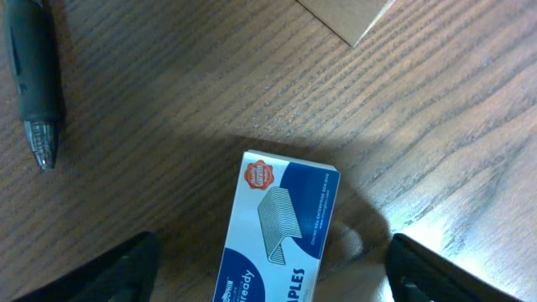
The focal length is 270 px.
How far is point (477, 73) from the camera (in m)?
0.097
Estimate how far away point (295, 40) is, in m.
0.097
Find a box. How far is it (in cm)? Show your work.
Position in the image: (286, 192)
Edges: (229, 224), (324, 244)
Apparent size = sqrt((324 - 229)^2 + (244 - 224)^2) = 97 px
Physical size ≈ 2.9 cm
Distance = focal length * physical size / apparent size = 270 * 2.9 / 97 = 8.1 cm
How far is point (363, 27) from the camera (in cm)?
9.7
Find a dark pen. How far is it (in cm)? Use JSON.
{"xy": [28, 28], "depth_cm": 9.1}
